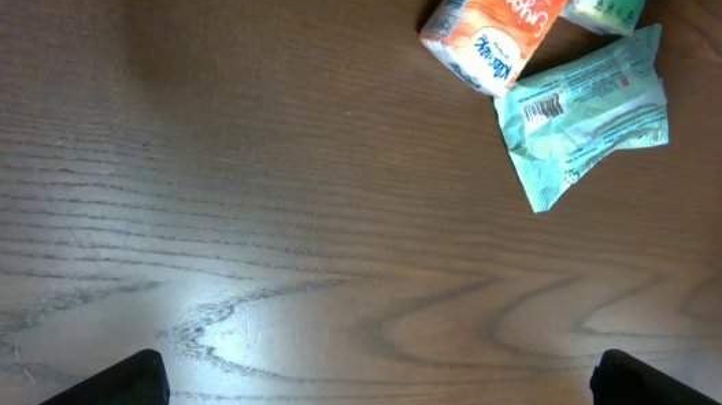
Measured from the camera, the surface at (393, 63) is 24 cm away.
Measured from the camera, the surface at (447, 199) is 28 cm away.
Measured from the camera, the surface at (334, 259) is 26 cm away.
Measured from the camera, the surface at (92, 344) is 23 cm away.
